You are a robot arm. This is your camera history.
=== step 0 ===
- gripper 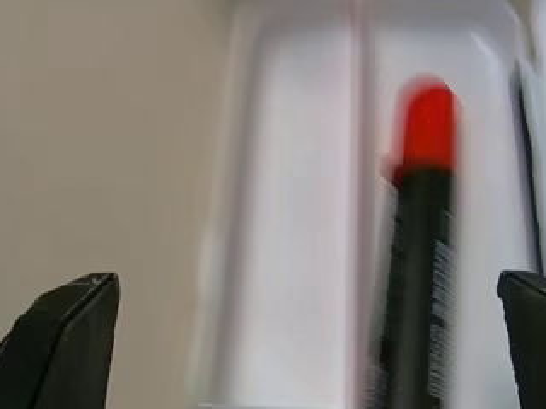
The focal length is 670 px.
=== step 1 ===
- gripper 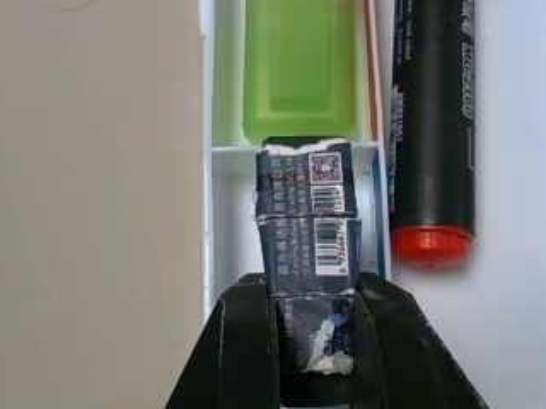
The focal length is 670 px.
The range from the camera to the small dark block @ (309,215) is 11 centimetres.
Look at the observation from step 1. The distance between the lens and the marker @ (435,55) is 15 centimetres.
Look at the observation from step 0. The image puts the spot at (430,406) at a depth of 15 centimetres.
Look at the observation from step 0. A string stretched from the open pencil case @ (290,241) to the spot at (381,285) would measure 3 centimetres.
